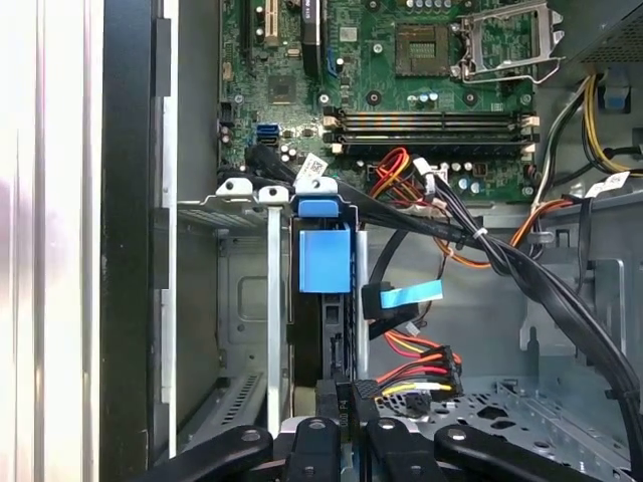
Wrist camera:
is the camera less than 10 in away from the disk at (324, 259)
yep

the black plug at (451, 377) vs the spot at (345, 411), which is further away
the black plug at (451, 377)

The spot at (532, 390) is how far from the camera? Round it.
12 in

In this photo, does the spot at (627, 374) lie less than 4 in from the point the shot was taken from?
nope

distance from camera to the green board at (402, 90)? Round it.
12 in

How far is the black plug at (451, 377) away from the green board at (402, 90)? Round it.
9 in

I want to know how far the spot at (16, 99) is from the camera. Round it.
13 in

